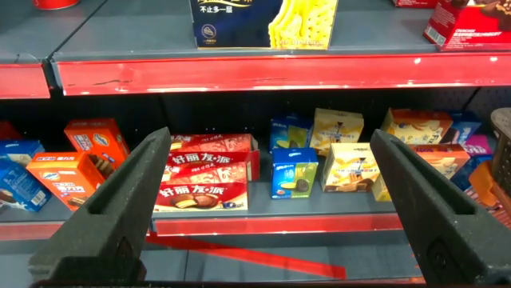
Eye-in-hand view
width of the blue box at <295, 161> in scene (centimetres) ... 9.7
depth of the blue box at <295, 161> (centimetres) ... 56.8
